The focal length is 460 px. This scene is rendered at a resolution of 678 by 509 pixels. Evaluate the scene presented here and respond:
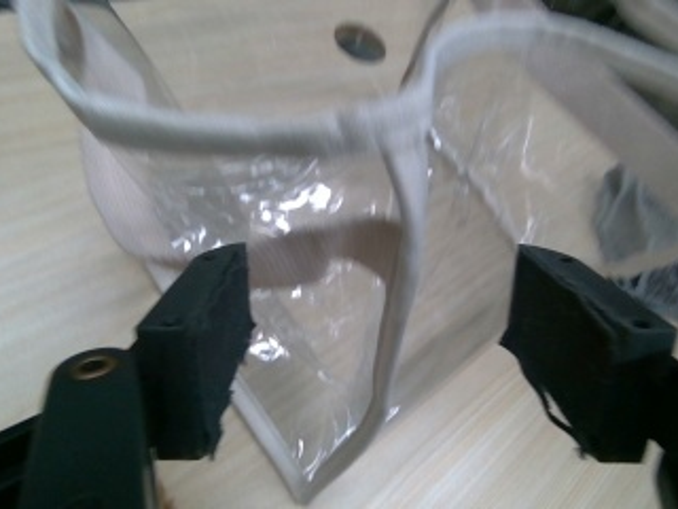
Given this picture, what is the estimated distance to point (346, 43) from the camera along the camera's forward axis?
0.396 m

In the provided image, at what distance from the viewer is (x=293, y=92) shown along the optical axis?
0.350 meters

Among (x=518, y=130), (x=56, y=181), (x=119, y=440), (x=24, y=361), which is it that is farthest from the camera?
(x=518, y=130)

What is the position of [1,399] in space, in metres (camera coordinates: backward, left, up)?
(-0.209, 0.154, -0.066)

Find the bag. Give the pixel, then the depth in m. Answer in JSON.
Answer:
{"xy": [316, 213], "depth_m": 0.302}

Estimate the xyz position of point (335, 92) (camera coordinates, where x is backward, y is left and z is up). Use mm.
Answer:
(-364, 2, 129)

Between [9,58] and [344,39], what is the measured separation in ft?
0.808

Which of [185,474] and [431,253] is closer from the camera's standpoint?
[185,474]

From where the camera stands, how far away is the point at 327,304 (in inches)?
11.14

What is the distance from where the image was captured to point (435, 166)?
1.198 feet

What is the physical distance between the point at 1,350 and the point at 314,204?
0.609 ft

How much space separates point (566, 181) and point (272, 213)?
0.269m

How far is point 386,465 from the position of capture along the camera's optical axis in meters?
0.253

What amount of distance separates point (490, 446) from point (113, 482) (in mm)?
275

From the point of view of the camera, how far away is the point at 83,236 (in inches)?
9.92

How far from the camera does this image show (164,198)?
25.9cm

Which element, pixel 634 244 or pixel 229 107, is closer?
pixel 229 107

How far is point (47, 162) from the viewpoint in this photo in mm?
263
